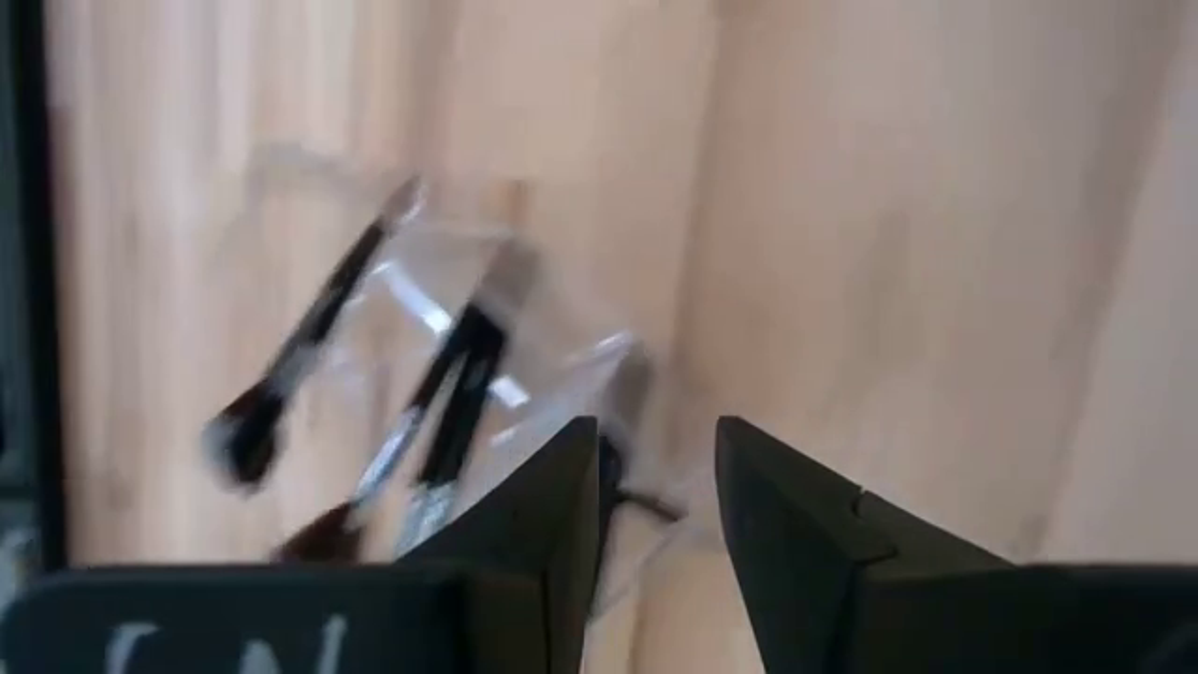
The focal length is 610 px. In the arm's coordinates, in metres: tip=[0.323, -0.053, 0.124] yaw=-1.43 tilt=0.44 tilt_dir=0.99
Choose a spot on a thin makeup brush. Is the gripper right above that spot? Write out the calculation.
Thin makeup brush: pixel (238, 437)
Going straight down, the gripper lands at: (747, 371)
Error right in the image ~ -0.127 m
Error up in the image ~ -0.010 m
Image right, in the arm's axes = (cos(yaw), sin(yaw)) = (cos(-1.43), sin(-1.43)) = (0.140, -0.990)
Image up, in the arm's axes = (-sin(yaw), cos(yaw)) = (0.990, 0.140)
Move = error right * image right + error up * image up = -0.127 * (0.140, -0.990) + (-0.010) * (0.990, 0.140) = (-0.028, 0.124) m
New position = tip + move = (0.323, -0.053) + (-0.028, 0.124) = (0.295, 0.071) m
Length of the move = sqrt((-0.028)**2 + 0.124**2) = 0.127 m
Lined up (within 0.02 m)? 0.127 >= 0.02, so no
